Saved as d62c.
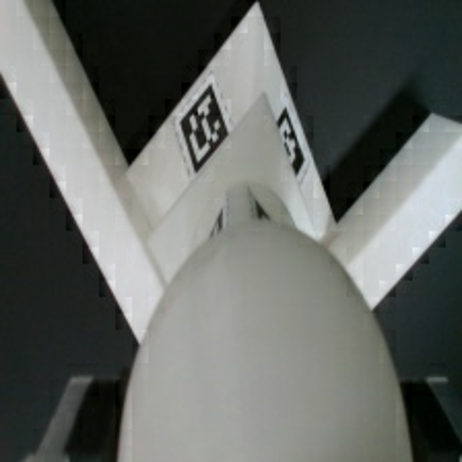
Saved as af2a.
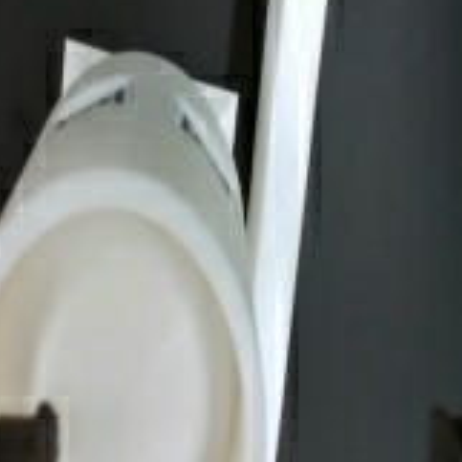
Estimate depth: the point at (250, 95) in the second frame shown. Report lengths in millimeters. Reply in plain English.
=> Its depth is about 238 mm.
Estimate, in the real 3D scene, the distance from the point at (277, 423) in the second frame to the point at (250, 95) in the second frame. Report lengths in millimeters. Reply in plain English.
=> It's about 95 mm.
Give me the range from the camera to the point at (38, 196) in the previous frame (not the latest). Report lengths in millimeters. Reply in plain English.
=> It's about 183 mm away.
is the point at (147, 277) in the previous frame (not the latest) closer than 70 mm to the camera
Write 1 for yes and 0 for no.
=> 0
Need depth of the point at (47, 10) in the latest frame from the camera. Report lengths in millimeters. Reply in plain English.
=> Its depth is about 218 mm.
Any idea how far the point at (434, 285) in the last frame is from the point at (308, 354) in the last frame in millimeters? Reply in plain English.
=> roughly 76 mm
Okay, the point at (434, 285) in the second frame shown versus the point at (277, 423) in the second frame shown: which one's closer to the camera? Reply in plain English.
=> Pretty sure it's the point at (277, 423) in the second frame shown.
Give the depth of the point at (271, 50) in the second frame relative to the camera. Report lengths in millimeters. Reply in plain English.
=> Around 219 mm.
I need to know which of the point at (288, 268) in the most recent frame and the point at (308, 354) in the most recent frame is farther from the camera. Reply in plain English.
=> The point at (308, 354) in the most recent frame is farther.
